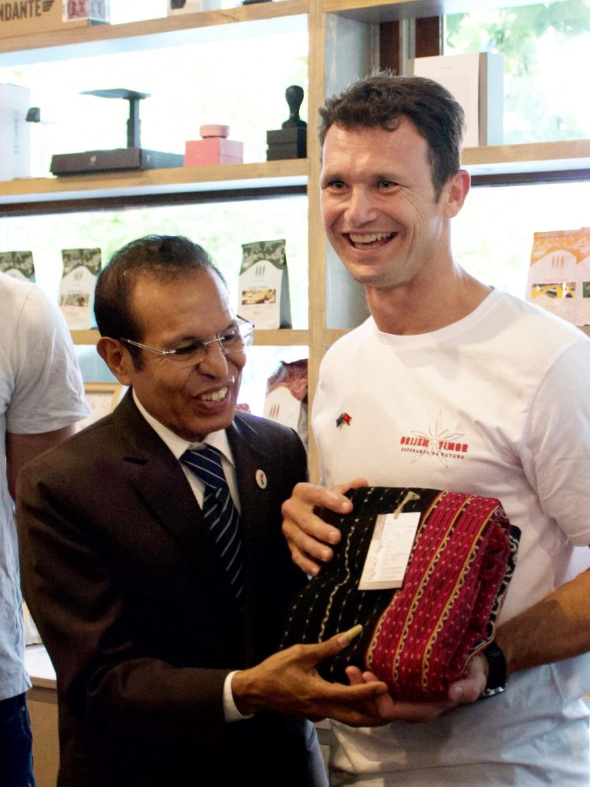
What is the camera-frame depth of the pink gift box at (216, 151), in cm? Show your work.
Edge pixels: (184, 153), (243, 150)
Actual size parallel to the image plane ~ 16.8 cm
Size in the image = sqrt((243 - 184)**2 + (153 - 150)**2) = 59 px
Focal length ~ 1200 px
Distance from the camera = focal length * actual size / size in the image = 1200 * 16.8 / 59 = 341.7 cm
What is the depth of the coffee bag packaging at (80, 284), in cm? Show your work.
Edge pixels: (81, 248), (77, 329)
Actual size parallel to the image plane ~ 25.3 cm
Size in the image = sqrt((81 - 77)**2 + (329 - 248)**2) = 81 px
Distance from the camera = focal length * actual size / size in the image = 1200 * 25.3 / 81 = 374.8 cm
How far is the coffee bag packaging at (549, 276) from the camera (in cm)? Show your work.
Edge pixels: (570, 230), (567, 320)
Actual size parallel to the image plane ~ 22.5 cm
Size in the image = sqrt((570 - 567)**2 + (320 - 230)**2) = 90 px
Distance from the camera = focal length * actual size / size in the image = 1200 * 22.5 / 90 = 300.0 cm
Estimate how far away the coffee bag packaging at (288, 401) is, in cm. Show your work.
Edge pixels: (304, 359), (305, 445)
Actual size parallel to the image plane ~ 23.6 cm
Size in the image = sqrt((305 - 304)**2 + (445 - 359)**2) = 86 px
Distance from the camera = focal length * actual size / size in the image = 1200 * 23.6 / 86 = 329.3 cm
